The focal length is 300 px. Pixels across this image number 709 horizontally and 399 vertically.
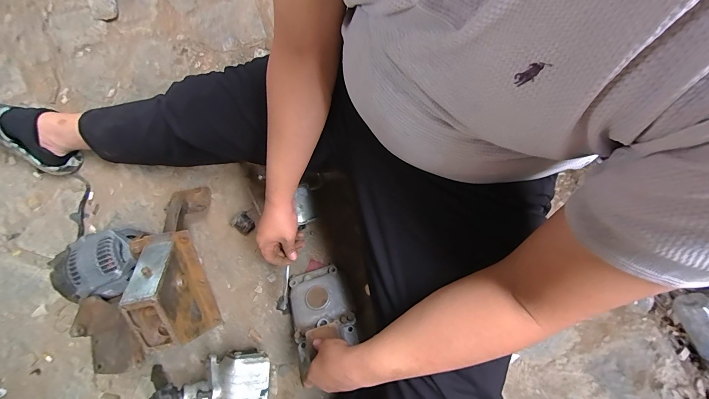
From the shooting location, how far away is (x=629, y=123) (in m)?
0.172

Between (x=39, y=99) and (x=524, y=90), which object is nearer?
(x=524, y=90)

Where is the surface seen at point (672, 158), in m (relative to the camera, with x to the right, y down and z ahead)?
(0.183, -0.024, 0.171)

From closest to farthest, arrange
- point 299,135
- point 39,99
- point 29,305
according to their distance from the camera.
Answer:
1. point 299,135
2. point 29,305
3. point 39,99

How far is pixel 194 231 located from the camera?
0.723 m

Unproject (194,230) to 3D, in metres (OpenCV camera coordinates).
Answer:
(-0.389, 0.074, 0.725)

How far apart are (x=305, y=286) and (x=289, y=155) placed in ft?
0.981

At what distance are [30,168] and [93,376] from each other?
1.776 ft

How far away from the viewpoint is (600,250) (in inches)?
8.77

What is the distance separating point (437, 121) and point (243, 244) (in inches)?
22.38

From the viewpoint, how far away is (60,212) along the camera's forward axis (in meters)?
0.723

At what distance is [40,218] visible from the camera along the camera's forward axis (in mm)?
711

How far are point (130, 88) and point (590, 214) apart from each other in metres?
1.007

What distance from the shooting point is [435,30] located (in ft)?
0.803

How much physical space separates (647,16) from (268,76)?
0.424 metres

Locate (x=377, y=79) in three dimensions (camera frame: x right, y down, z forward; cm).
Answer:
(2.6, -13.3, 33.0)

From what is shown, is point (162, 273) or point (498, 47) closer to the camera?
point (498, 47)

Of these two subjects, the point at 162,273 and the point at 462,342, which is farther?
the point at 162,273

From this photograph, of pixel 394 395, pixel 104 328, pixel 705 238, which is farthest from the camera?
pixel 104 328

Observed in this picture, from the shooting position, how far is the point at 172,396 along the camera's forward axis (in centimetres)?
50.8

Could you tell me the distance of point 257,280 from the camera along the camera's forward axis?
0.689 meters

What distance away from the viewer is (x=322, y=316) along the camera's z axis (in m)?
0.596
